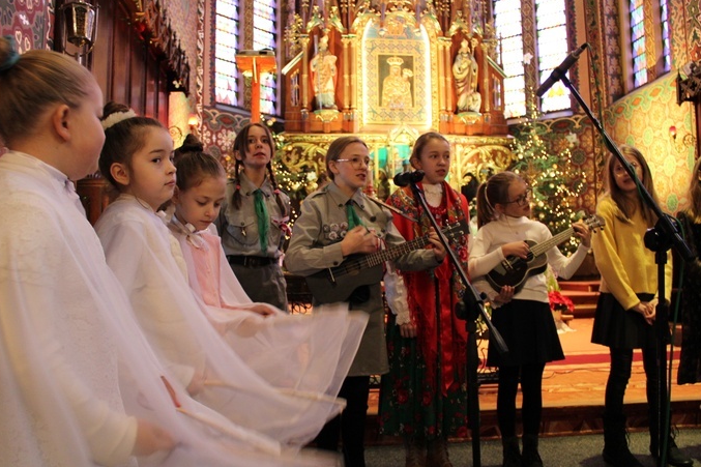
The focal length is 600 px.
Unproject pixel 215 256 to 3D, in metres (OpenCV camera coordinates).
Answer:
(-0.46, 0.08, 2.03)

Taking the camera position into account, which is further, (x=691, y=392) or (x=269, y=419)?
(x=691, y=392)

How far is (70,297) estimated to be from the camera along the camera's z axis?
3.21 feet

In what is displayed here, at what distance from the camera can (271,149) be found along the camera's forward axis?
2838 mm

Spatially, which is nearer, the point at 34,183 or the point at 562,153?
the point at 34,183

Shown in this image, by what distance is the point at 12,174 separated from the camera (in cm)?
104

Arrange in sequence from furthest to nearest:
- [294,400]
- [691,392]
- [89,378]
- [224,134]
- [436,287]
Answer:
1. [224,134]
2. [691,392]
3. [436,287]
4. [294,400]
5. [89,378]

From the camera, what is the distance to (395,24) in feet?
36.8

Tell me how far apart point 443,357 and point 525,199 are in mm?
871

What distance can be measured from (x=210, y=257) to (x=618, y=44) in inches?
417

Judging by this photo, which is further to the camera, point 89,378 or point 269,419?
point 269,419

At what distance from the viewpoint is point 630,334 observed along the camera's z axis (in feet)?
9.21

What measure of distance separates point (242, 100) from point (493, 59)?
16.1 feet

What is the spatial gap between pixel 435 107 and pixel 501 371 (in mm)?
9007

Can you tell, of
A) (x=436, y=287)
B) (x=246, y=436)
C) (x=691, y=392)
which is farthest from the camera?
(x=691, y=392)

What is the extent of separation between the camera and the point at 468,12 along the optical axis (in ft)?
37.5

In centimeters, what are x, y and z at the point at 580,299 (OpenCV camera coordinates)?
(331, 96, 861)

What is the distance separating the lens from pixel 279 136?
1028 cm

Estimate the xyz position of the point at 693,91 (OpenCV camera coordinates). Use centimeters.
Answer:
(441, -183, 768)

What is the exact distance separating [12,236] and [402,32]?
11.1 meters

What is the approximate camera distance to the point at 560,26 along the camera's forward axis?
1156cm

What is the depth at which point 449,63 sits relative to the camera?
11.3m

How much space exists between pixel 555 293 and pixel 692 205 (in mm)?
3562
